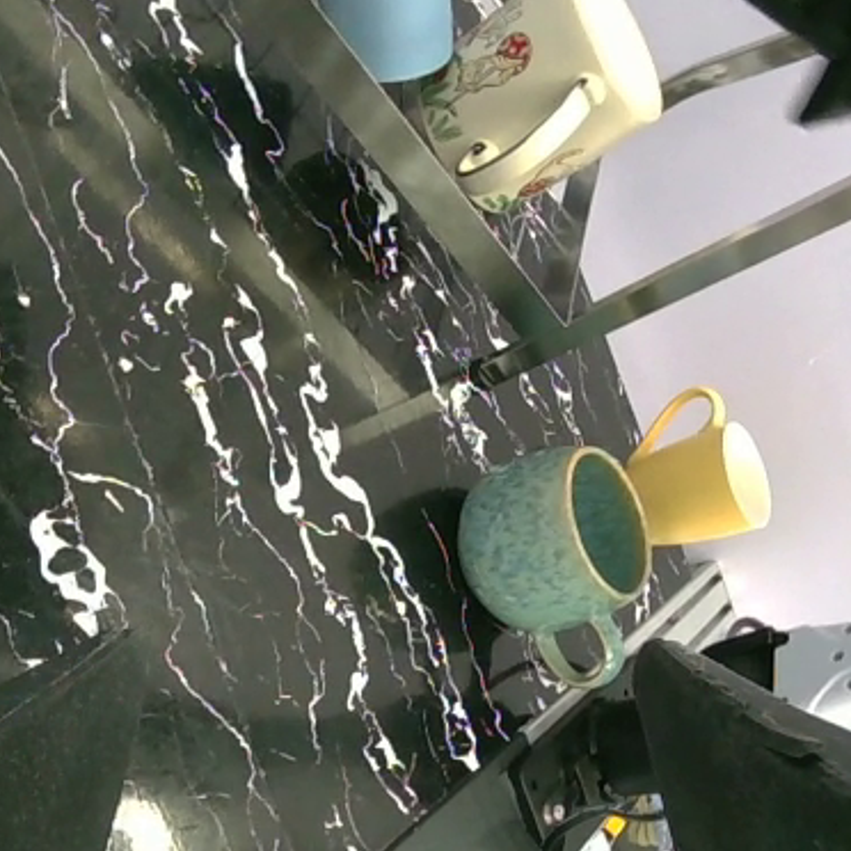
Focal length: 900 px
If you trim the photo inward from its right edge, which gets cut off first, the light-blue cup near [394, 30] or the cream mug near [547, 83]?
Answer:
The cream mug.
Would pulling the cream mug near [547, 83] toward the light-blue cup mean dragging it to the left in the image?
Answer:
Yes.
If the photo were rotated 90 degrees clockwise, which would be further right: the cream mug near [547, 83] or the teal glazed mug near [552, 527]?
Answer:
The cream mug.
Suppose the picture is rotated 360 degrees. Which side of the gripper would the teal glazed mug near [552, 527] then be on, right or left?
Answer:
Right.
